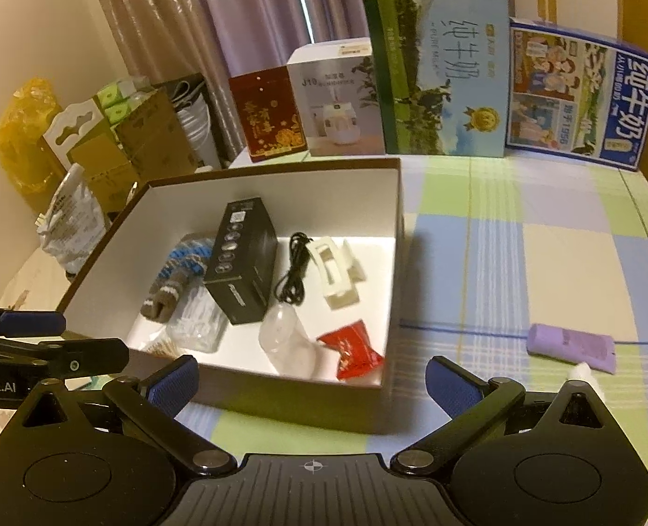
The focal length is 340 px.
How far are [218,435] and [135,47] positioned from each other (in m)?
1.908

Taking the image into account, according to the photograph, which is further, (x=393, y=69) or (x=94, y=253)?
(x=393, y=69)

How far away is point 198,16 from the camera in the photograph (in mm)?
1163

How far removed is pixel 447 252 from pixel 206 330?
29.5 centimetres

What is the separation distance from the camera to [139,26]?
1291 mm

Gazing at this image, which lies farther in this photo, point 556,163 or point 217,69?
point 217,69

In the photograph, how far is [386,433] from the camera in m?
0.279

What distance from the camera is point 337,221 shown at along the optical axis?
1.410ft

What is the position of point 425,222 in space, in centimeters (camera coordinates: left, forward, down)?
(-13.4, 44.6, -5.4)

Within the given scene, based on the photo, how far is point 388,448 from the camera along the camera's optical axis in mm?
268

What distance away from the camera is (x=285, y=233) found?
465 millimetres

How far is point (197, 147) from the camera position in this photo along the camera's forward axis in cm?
142.9

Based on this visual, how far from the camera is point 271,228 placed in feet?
1.445

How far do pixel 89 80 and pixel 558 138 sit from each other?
6.451 ft

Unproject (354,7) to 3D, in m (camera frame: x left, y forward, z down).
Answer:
(-0.128, 1.093, -1.002)

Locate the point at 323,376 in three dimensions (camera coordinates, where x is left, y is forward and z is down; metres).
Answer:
(0.001, 0.329, 0.111)

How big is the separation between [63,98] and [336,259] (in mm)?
1719

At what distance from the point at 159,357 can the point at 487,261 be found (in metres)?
0.360

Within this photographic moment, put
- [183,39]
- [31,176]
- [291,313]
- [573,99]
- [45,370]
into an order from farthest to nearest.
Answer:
[183,39] > [31,176] > [573,99] > [291,313] > [45,370]

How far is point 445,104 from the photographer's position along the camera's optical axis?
0.470 m

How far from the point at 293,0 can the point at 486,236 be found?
1.267m

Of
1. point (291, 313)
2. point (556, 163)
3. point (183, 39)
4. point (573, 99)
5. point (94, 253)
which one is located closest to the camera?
point (291, 313)

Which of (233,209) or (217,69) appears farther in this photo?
(217,69)
